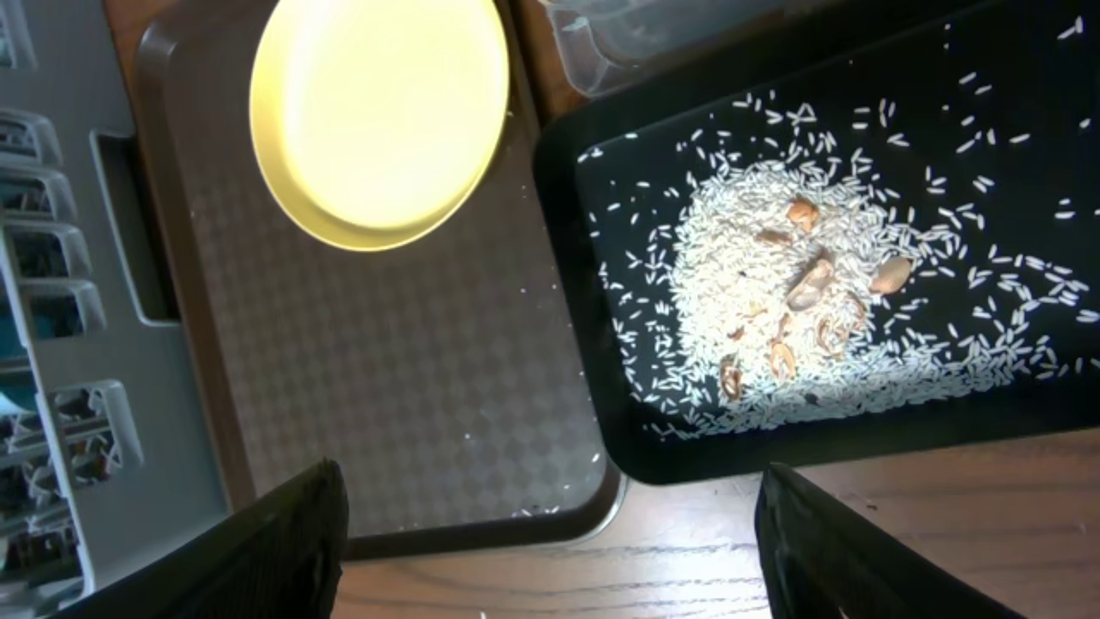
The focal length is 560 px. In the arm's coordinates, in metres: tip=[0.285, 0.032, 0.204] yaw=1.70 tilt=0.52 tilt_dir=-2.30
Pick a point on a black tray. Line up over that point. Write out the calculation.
Black tray: pixel (861, 36)
Spot straight below the gripper: (688, 356)
Error right in the image ≈ 0.076 m
Error up in the image ≈ 0.152 m
Image right, in the arm's axes = (cos(yaw), sin(yaw)) = (cos(1.70), sin(1.70)) = (-0.129, 0.992)
Image up, in the arm's axes = (-sin(yaw), cos(yaw)) = (-0.992, -0.129)
Move = error right × image right + error up × image up = 0.076 × (-0.129, 0.992) + 0.152 × (-0.992, -0.129) = (-0.161, 0.056) m
New position = tip + move = (0.285, 0.032) + (-0.161, 0.056) = (0.124, 0.088) m
Length of the move = √((-0.161)² + 0.056²) = 0.170 m
Lined up before moving (within 0.02 m)? 0.170 ≥ 0.02, so no
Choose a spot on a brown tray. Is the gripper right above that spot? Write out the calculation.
Brown tray: pixel (387, 361)
Spot straight below the gripper: (688, 356)
Error right in the image ≈ -0.189 m
Error up in the image ≈ -0.013 m
Image right, in the arm's axes = (cos(yaw), sin(yaw)) = (cos(1.70), sin(1.70)) = (-0.129, 0.992)
Image up, in the arm's axes = (-sin(yaw), cos(yaw)) = (-0.992, -0.129)
Move = error right × image right + error up × image up = -0.189 × (-0.129, 0.992) + (-0.013) × (-0.992, -0.129) = (0.037, -0.186) m
New position = tip + move = (0.285, 0.032) + (0.037, -0.186) = (0.322, -0.154) m
Length of the move = √(0.037² + (-0.186)²) = 0.190 m
Lined up (within 0.02 m)? 0.190 ≥ 0.02, so no
